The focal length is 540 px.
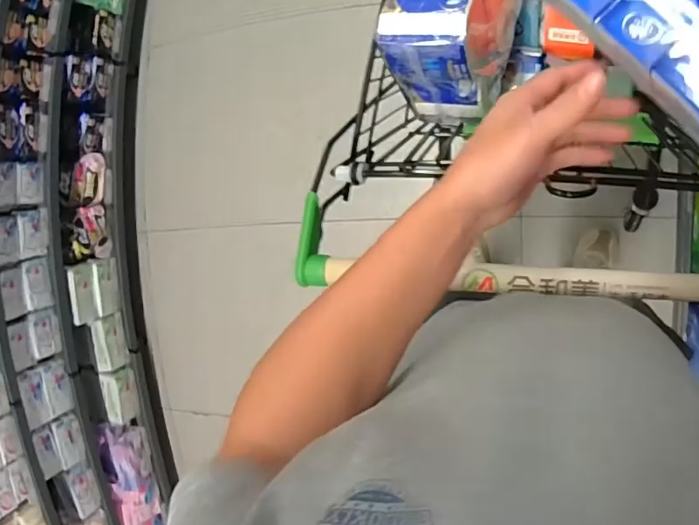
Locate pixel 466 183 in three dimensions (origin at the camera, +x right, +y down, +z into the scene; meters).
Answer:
(0.073, -0.050, 0.331)

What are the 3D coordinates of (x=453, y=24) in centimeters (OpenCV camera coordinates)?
(10.1, -26.5, 55.3)

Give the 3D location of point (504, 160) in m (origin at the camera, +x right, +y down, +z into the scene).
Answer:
(0.093, -0.063, 0.318)

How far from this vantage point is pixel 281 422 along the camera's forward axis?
34.0 cm

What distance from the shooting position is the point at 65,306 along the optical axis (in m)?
1.415

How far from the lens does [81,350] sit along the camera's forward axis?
4.929 ft

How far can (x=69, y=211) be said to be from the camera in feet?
4.894

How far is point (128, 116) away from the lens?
1.658 m

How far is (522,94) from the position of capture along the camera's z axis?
342 mm

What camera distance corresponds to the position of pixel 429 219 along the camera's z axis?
1.111 ft

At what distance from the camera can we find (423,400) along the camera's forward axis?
0.317m

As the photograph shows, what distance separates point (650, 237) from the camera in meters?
1.251
